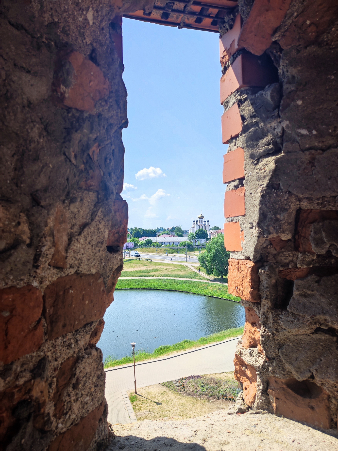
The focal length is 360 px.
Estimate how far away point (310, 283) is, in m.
0.846
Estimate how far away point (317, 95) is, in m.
0.843
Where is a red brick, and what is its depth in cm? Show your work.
Position in the image: (73, 303)
Edges: (47, 324), (102, 279)
Span in pixels = sqrt((102 - 47)**2 + (324 - 279)**2) = 71 px
Real span ~ 14.0 cm
Depth = focal length * real span / span in pixels = 360 * 14.0 / 71 = 71.0 cm
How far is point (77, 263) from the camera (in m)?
0.703
